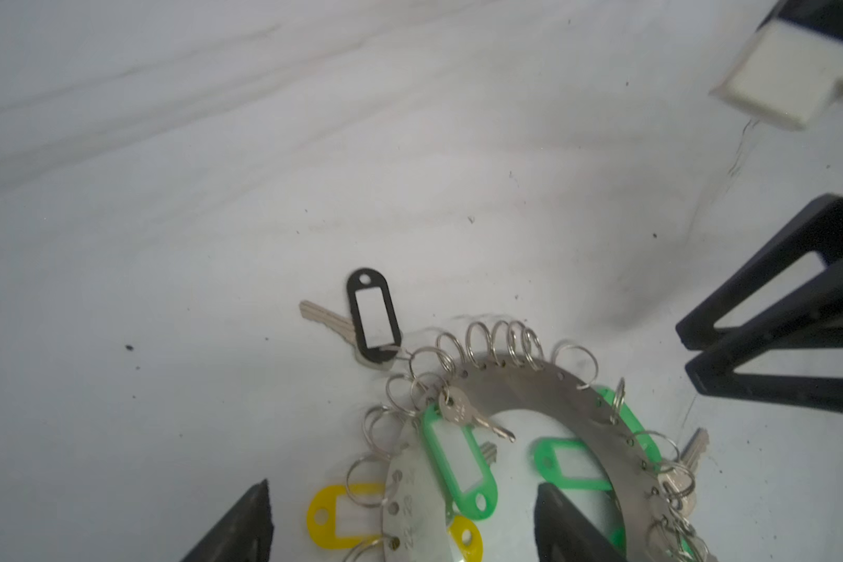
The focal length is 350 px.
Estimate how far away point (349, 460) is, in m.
0.159
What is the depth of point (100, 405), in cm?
14.5
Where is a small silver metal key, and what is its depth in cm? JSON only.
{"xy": [458, 410], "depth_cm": 17.4}
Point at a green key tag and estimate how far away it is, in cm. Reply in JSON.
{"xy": [476, 497], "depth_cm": 16.0}
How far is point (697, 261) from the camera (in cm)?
25.2
